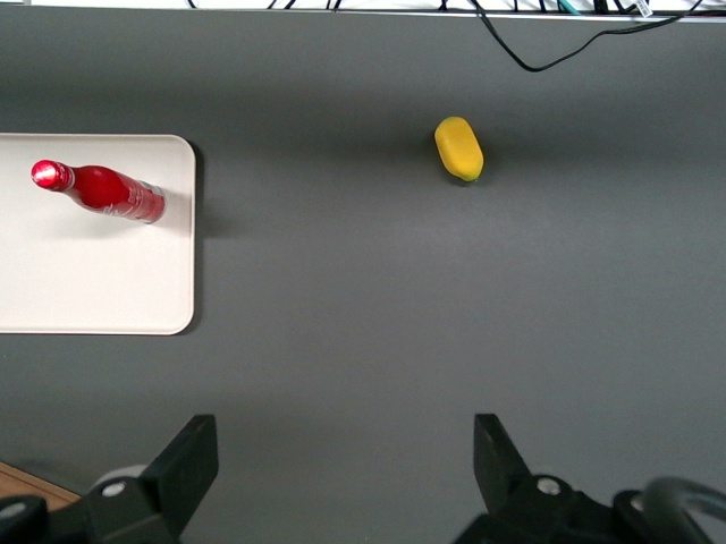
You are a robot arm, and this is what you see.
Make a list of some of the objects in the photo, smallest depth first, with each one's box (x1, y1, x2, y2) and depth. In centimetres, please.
- red bottle: [31, 160, 166, 223]; 46.4 cm
- yellow mango: [434, 117, 484, 182]; 55.0 cm
- white tray: [0, 134, 195, 334]; 58.7 cm

